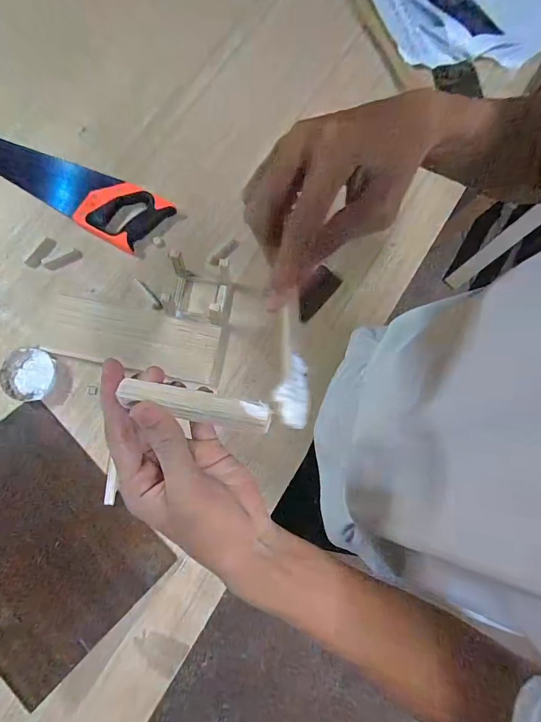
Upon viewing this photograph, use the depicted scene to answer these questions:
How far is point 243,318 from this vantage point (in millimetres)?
610

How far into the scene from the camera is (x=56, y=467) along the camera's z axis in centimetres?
52.0

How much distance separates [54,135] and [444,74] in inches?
31.18

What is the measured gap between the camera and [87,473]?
1.727ft

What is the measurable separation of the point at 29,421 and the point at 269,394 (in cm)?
39.3

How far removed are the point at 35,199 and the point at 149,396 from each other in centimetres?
62.7

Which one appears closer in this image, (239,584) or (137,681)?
(239,584)

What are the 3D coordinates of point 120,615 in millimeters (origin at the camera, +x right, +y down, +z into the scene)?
(-222, 375, 485)

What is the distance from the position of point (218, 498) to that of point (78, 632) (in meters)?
0.454

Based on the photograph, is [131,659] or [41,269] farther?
[41,269]

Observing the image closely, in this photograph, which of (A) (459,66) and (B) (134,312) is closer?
(B) (134,312)

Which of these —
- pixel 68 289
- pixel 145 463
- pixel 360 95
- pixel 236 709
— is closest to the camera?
pixel 145 463

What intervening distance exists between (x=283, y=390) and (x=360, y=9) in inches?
36.57

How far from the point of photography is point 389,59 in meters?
0.752

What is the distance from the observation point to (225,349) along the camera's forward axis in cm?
59.3

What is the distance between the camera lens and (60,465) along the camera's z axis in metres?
0.522

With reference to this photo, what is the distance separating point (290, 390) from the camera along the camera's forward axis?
0.619 ft

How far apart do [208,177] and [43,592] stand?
845 mm

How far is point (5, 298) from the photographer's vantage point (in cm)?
57.1

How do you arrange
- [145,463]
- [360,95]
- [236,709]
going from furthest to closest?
[360,95] → [236,709] → [145,463]

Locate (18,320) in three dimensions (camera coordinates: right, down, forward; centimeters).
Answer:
(-43.0, -6.9, 56.4)

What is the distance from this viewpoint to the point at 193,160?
795 millimetres

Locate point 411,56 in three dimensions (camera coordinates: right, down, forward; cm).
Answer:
(27.2, -59.8, 75.5)
